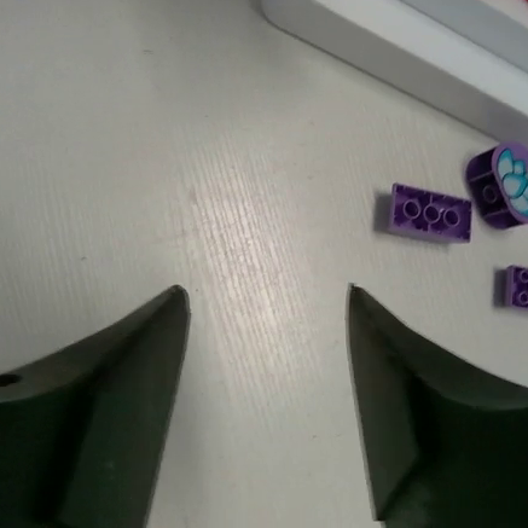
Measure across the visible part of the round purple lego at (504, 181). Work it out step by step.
Actual span ≈ 5.9 cm
Edges: (491, 150), (523, 224)
Span in the image = √((523 − 491)² + (224 − 150)²) = 81 px
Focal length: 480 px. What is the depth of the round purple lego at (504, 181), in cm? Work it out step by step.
Depth = focal length × actual span ÷ span in the image = 480 × 5.9 ÷ 81 = 35.0 cm
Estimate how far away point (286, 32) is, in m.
0.346
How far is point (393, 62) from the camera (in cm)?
33.8
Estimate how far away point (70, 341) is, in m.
0.282
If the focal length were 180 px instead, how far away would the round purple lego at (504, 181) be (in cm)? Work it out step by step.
Depth = focal length × actual span ÷ span in the image = 180 × 5.9 ÷ 81 = 13.1 cm
